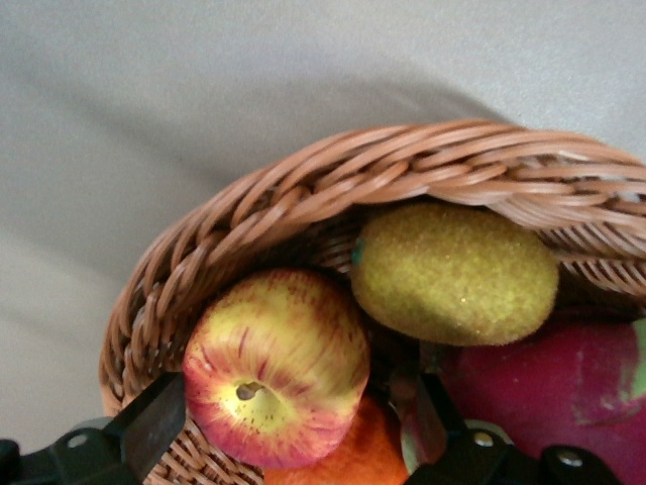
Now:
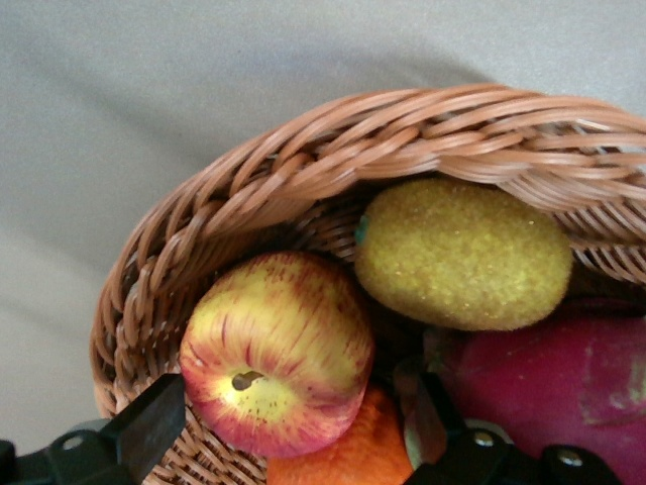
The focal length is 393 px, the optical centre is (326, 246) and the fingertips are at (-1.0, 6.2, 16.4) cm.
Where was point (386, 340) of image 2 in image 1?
[384, 352]
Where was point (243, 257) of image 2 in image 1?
[244, 275]
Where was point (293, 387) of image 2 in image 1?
[296, 407]
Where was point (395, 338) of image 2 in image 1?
[392, 351]
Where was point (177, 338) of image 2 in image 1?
[181, 355]
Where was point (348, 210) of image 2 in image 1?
[344, 228]
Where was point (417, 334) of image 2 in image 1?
[413, 345]
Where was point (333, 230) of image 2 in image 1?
[330, 249]
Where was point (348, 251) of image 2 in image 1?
[345, 267]
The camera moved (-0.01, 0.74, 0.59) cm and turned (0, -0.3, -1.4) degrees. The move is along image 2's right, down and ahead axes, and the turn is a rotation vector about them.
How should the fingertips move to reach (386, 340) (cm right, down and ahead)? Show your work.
Match in image 1: (384, 352)
Lens distortion: small
Without the rotation = (384, 352) rotated by (0, 0.3, 1.4) degrees = (383, 353)
Shift in y = 353 - 340 = 13 px
Pixels from centre = 353 - 246 = 107 px
Depth = (focal length × move down - pixels from centre × move ahead) / shift = (393 × 0.74 - 107 × 0.59) / 13 = (290.82 - 63.13) / 13 = 227.69 / 13 = 17.5 cm
Right of the camera = (x - centre x) × depth / focal length = (386 - 326) × 17.5 / 393 = 2.7 cm
Down from the camera = (y - centre y) × depth / focal length = (340 - 246) × 17.5 / 393 = 4.2 cm
Offset = (right, down, depth) - fingertips = (2.7, 4.2, 17.5) - (-1.0, 6.2, 16.4) = (3.7, -2.0, 1.1) cm
Between the fingers? no
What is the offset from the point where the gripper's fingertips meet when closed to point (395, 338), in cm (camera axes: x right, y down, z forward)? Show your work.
Match in image 1: (392, 351)
Lens distortion: small, but the parallax is too slight for a reliable depth
Depth by eye ≈ 18.4 cm
Right of the camera = (x - centre x) × depth / focal length = (395 - 326) × 18.4 / 393 = 3.2 cm
Down from the camera = (y - centre y) × depth / focal length = (338 - 246) × 18.4 / 393 = 4.3 cm
Offset = (right, down, depth) - fingertips = (3.2, 4.3, 18.4) - (-1.0, 6.2, 16.4) = (4.2, -1.9, 2.0) cm
Between the fingers? no
